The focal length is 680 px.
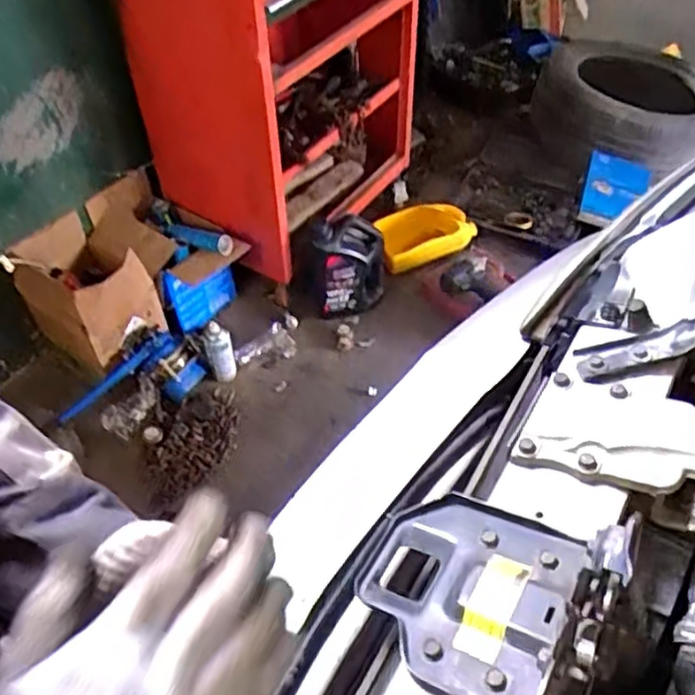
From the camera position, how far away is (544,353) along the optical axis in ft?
2.675

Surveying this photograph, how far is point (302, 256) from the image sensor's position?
1.919 m

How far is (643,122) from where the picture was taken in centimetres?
222.6

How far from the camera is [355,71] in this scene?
205.5 centimetres

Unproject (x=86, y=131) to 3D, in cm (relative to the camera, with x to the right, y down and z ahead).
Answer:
(-65.8, -54.5, 172.5)

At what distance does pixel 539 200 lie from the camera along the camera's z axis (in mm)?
2340

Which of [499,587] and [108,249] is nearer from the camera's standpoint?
[499,587]

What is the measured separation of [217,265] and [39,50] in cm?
63.5

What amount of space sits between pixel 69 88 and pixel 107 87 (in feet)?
0.339

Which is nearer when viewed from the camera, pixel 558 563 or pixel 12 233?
pixel 558 563

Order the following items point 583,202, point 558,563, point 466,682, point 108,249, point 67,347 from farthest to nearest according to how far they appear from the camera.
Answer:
point 583,202 > point 108,249 > point 67,347 > point 558,563 > point 466,682

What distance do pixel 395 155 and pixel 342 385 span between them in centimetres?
92.8

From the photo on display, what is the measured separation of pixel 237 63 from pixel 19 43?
46.8 cm

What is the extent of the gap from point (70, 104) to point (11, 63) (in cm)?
18.4

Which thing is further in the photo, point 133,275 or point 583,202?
point 583,202

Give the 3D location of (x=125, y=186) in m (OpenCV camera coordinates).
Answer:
(-0.601, -0.436, 1.851)

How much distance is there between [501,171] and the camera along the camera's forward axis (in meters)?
2.467

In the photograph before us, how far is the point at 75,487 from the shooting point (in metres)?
0.396

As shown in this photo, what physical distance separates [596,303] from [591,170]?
64.81 inches

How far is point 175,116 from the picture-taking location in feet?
5.782

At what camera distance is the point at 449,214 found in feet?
7.152

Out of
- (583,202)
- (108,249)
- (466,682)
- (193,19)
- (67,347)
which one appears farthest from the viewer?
(583,202)

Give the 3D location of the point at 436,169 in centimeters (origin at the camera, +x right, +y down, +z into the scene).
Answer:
(36.5, -73.2, 281.1)
